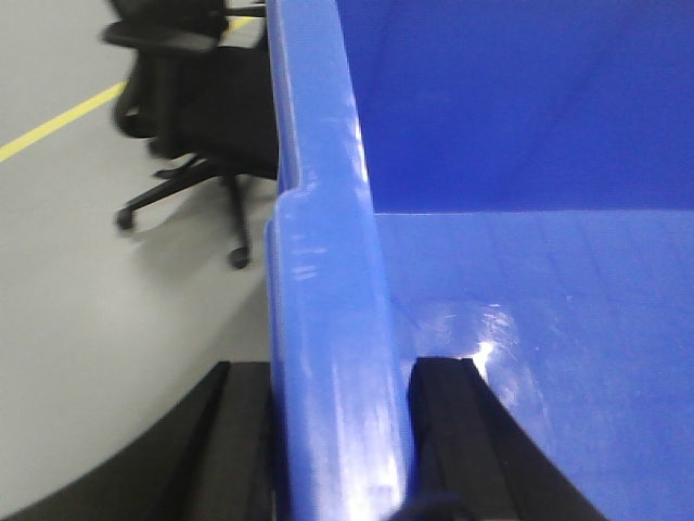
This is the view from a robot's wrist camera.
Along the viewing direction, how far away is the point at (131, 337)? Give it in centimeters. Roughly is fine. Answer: Close to 124 cm.
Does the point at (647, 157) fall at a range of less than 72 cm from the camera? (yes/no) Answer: Yes
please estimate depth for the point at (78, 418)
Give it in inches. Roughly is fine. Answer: It's 53 in away.
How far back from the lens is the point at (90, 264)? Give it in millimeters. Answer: Maybe 1327 mm.
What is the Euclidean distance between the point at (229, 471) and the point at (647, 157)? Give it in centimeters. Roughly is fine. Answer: I'd say 30 cm.
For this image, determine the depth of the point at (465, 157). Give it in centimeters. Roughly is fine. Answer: Around 28 cm.
